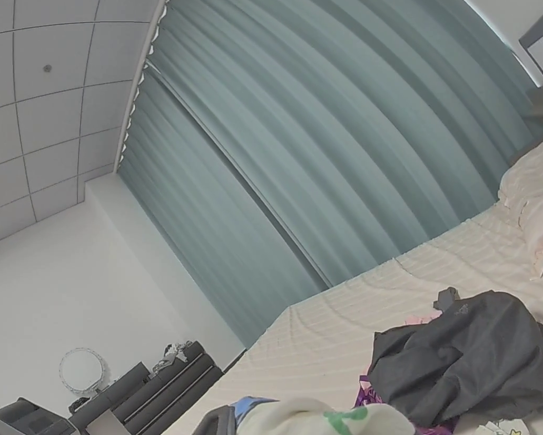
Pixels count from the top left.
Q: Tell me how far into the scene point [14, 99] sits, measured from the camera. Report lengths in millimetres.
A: 1505 mm
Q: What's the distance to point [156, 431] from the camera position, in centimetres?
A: 194.5 cm
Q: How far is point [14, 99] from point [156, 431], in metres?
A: 3.184 m
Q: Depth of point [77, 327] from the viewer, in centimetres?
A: 239.0 cm
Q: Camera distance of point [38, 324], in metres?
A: 2.169 m
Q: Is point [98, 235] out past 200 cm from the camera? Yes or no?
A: Yes
